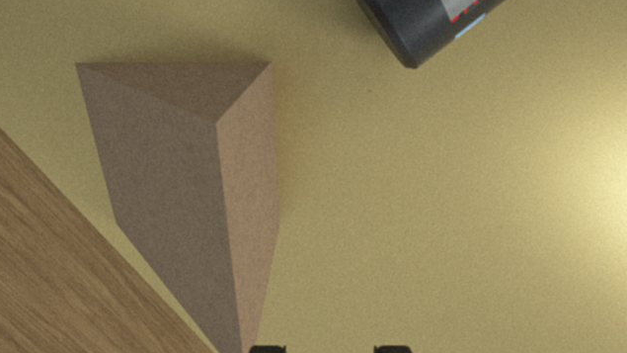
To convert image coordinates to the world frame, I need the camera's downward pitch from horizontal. 68 deg
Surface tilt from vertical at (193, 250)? 41 deg
